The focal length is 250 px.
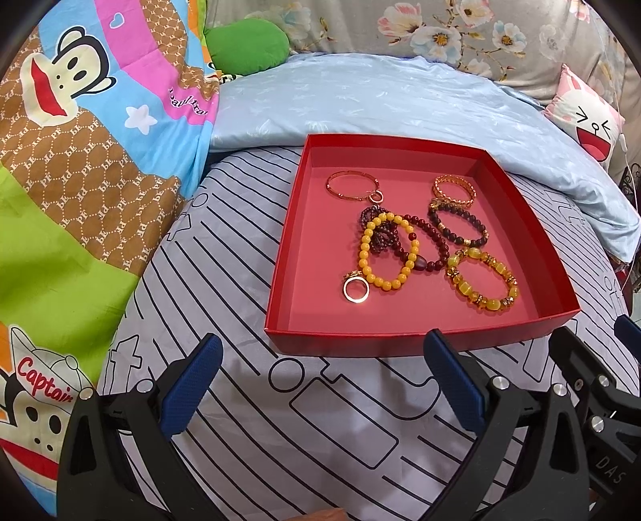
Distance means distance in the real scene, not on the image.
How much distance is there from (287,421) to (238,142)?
1.179 feet

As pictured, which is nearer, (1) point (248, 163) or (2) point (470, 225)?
(2) point (470, 225)

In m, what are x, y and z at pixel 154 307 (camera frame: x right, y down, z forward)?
(-0.157, 0.044, 0.191)

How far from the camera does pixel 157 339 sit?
6.83 inches

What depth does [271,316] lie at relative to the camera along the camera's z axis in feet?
0.450

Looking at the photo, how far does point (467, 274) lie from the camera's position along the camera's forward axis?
197 millimetres

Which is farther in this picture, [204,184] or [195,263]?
[204,184]

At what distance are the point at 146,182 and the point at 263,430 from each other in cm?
33.9

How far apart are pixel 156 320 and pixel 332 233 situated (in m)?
0.187

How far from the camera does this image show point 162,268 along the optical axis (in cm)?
21.9

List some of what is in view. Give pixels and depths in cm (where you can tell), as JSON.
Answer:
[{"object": "yellow bead bracelet", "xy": [387, 251]}, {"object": "shallow red box", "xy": [417, 340], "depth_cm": 12.8}, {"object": "gold ring", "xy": [355, 289]}, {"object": "light blue quilt", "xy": [381, 96], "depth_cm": 40.5}, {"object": "chunky amber bracelet", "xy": [483, 281]}, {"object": "cartoon monkey blanket", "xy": [80, 160]}]

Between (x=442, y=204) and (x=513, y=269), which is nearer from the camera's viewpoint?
(x=513, y=269)

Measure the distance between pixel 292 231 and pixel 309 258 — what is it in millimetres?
33

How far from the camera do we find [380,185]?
0.908 feet

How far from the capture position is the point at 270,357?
0.167 meters

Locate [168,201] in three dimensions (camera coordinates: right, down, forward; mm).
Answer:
(-199, -78, 272)

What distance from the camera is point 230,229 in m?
0.247

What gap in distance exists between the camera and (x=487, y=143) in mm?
296
